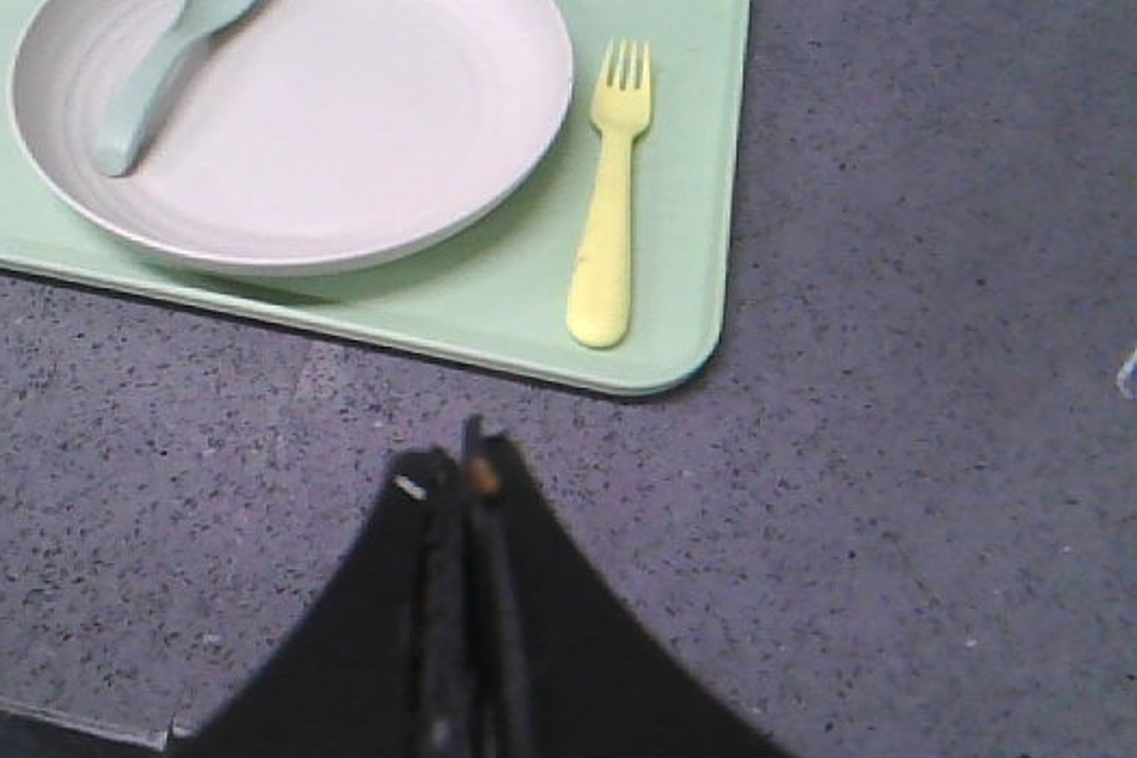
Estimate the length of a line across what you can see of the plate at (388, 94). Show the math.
Actual span ≈ 22.1 cm
Edge pixels: (11, 85), (570, 85)
Span in the image = 570 - 11 = 559 px
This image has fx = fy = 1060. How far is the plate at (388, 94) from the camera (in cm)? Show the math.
Depth = focal length * actual span / span in the image = 1060 * 22.1 / 559 = 41.9 cm
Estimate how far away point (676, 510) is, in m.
0.34
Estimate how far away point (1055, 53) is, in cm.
48.8
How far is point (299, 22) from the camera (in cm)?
48.6
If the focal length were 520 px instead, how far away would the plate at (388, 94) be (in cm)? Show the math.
Depth = focal length * actual span / span in the image = 520 * 22.1 / 559 = 20.6 cm
